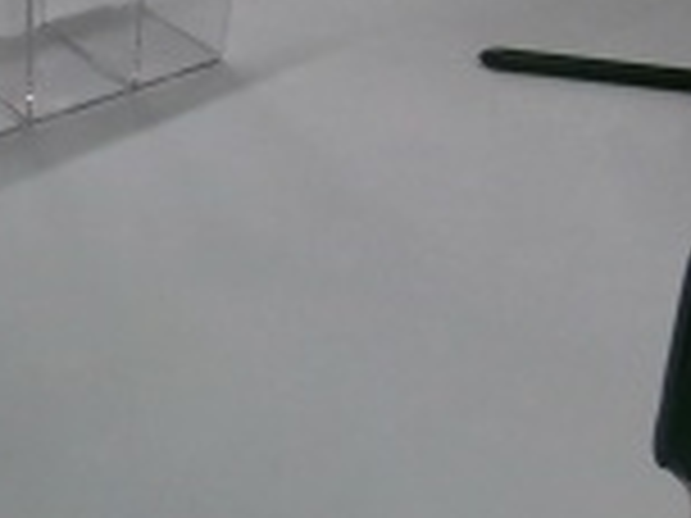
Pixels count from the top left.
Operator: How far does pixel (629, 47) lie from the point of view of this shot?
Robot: about 40.6 cm
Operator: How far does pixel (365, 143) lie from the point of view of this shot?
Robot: about 32.0 cm
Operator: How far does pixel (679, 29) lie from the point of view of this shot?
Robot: about 42.5 cm
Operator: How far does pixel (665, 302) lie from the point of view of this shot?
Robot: about 28.2 cm
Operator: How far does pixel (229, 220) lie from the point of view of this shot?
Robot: about 27.5 cm
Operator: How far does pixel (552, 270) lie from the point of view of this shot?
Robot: about 28.5 cm
